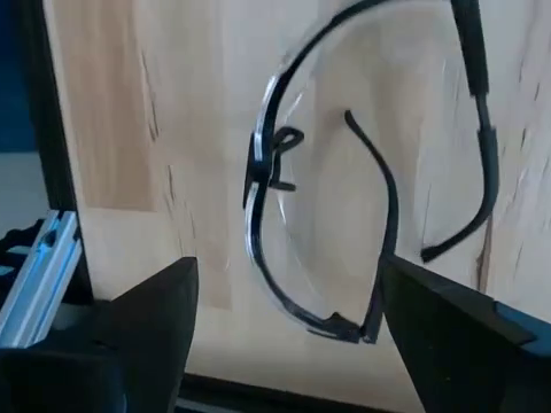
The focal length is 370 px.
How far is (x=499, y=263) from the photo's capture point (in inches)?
6.83

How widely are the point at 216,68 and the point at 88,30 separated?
0.074 m

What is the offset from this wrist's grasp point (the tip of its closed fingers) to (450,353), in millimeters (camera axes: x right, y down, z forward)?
(30, 10, -35)

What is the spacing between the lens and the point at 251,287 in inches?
8.25

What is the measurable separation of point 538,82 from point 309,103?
9.0 cm

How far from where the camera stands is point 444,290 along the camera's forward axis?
0.082 metres

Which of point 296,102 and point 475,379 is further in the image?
point 296,102

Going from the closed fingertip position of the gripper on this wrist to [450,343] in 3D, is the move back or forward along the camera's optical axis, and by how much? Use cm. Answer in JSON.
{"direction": "back", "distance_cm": 3.5}

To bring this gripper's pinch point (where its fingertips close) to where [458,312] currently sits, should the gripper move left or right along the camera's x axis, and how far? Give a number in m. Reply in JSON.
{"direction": "right", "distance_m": 0.030}

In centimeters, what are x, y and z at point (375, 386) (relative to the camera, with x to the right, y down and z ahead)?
(5.5, 10.0, 20.9)

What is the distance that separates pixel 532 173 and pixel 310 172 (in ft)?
0.305

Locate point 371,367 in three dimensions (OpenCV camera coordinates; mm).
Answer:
(52, 89, 206)

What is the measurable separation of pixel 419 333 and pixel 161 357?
0.057 metres

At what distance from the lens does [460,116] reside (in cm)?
16.0

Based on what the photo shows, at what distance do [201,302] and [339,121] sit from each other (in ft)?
0.431

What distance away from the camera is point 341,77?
166mm

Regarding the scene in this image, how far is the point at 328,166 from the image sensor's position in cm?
17.9

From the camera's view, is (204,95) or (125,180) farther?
(125,180)

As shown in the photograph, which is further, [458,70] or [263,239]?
[263,239]

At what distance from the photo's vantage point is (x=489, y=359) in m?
0.064

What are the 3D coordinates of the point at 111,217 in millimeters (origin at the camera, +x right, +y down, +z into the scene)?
(-99, 7, 220)

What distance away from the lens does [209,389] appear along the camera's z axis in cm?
23.0

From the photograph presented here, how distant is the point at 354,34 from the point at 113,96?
12.7 cm

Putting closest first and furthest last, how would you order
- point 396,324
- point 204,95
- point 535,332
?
point 535,332
point 396,324
point 204,95

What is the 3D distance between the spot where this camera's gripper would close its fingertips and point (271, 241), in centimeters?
8.9

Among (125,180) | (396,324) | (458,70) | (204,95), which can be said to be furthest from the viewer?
(125,180)

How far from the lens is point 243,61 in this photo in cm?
17.4
